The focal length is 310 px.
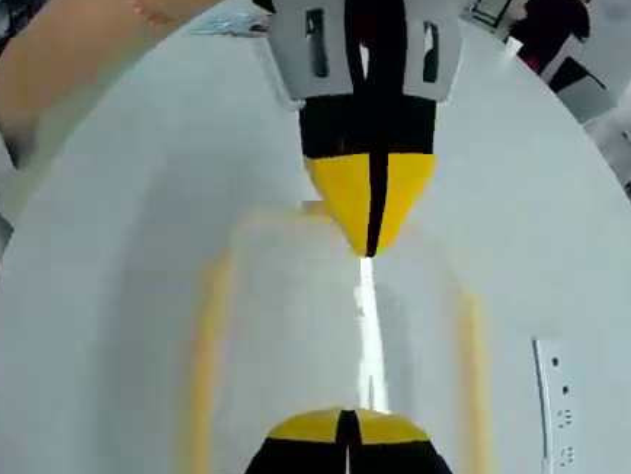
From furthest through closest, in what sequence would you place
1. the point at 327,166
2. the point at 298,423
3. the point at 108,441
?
the point at 108,441 → the point at 327,166 → the point at 298,423

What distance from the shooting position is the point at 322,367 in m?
0.191

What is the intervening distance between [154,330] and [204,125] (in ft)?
0.740

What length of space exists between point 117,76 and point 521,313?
0.644m

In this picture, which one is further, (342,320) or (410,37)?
(342,320)

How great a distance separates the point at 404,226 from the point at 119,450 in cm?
29.2

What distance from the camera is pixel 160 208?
9.62 inches

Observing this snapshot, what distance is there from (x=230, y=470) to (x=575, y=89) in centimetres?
184.3

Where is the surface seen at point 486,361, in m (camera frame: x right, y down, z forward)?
(0.138, 0.098, 0.206)

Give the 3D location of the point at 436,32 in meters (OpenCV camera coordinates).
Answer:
(0.043, -0.081, 0.093)

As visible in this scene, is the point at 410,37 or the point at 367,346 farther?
the point at 367,346

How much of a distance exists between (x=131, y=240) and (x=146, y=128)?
0.519ft

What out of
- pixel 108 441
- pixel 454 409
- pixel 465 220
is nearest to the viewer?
pixel 108 441

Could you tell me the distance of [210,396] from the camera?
0.170 metres

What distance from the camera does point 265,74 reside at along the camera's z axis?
394mm

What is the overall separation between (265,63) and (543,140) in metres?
0.528

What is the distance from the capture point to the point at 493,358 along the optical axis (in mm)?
208

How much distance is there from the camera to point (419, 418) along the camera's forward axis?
177 mm

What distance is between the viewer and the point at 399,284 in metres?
0.235

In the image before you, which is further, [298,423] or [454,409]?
[454,409]

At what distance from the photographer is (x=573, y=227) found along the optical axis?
13.00 inches

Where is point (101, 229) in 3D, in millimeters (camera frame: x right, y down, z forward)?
(-191, -14, 225)

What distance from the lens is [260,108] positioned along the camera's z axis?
34.1cm
